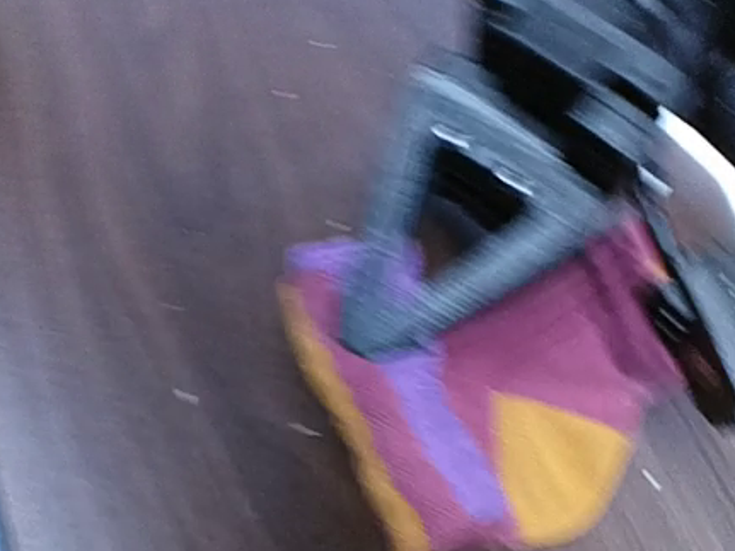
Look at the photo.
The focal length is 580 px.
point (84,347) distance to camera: 14.6 cm
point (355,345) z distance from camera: 15.6 cm
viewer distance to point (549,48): 13.0 cm
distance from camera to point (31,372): 13.6 cm
